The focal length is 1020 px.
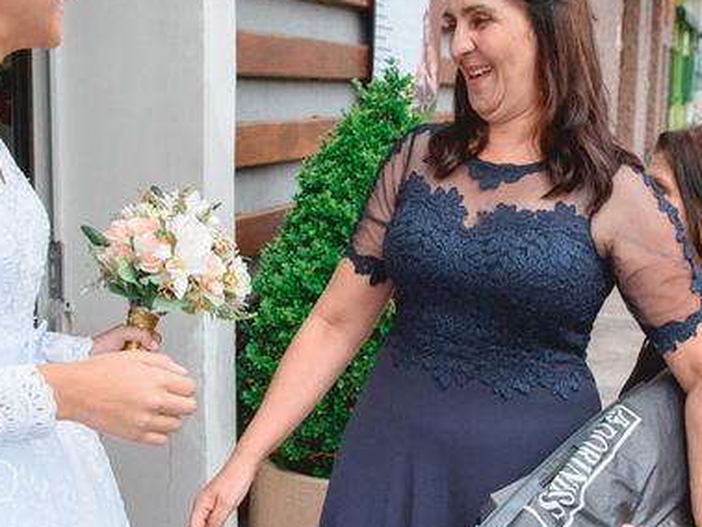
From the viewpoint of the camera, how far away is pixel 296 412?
2.10m

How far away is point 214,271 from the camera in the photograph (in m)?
1.61

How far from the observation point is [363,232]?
2.09 m

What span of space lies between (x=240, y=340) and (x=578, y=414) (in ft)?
4.38

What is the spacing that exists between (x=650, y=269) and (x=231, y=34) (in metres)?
1.41

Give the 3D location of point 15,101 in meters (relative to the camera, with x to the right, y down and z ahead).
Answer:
(-0.92, -0.45, 2.78)

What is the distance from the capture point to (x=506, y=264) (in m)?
1.80

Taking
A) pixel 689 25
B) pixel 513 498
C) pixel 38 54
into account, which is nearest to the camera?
pixel 513 498

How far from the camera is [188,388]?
58.6 inches

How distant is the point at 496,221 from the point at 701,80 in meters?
46.6

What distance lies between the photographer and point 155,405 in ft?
4.70

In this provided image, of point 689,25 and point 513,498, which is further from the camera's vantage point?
point 689,25

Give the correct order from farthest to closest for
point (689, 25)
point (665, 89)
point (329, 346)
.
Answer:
point (689, 25), point (665, 89), point (329, 346)

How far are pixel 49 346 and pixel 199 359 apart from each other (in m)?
0.97

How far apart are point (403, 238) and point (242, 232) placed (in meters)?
1.27

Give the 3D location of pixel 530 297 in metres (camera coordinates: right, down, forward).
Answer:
(0.32, 0.06, 1.80)

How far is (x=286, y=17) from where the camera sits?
135 inches

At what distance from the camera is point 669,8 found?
20.1m

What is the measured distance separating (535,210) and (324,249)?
1.01 m

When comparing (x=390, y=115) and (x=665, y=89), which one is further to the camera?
(x=665, y=89)

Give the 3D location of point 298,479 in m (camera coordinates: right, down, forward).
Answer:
(-0.14, 0.59, 2.81)

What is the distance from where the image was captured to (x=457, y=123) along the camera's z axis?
2.04m

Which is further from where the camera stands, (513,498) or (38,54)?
(38,54)
